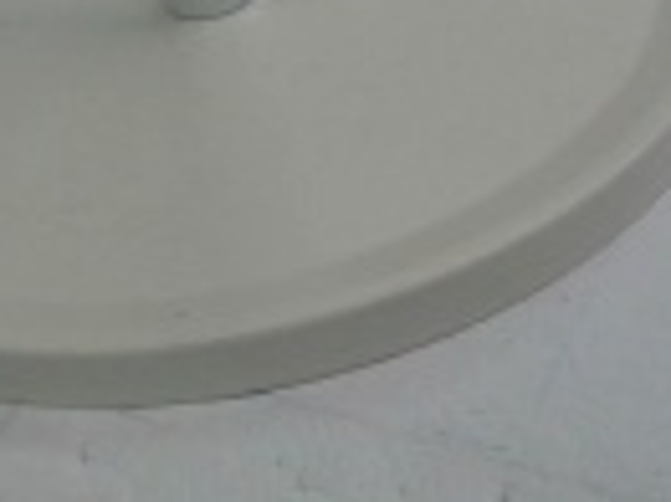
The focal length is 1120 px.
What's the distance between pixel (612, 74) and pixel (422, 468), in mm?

~81 mm

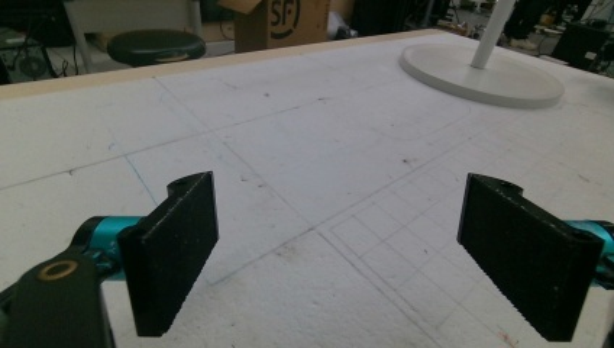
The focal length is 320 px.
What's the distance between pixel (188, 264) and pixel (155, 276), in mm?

~15 mm

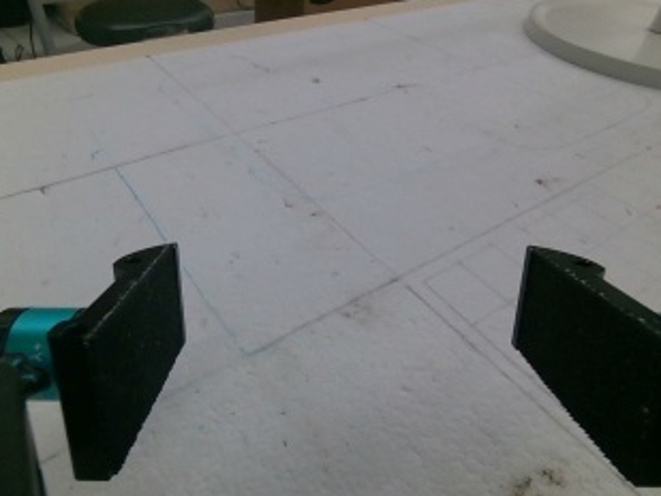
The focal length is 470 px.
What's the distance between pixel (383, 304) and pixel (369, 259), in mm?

~23 mm

